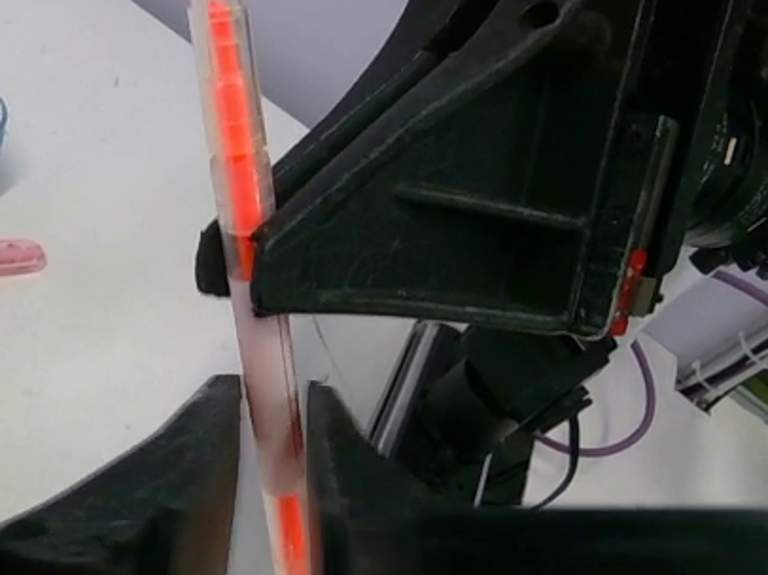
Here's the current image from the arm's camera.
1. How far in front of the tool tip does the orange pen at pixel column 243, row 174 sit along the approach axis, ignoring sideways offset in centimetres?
1.9cm
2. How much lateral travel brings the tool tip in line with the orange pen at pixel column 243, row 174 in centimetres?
left: 0.4cm
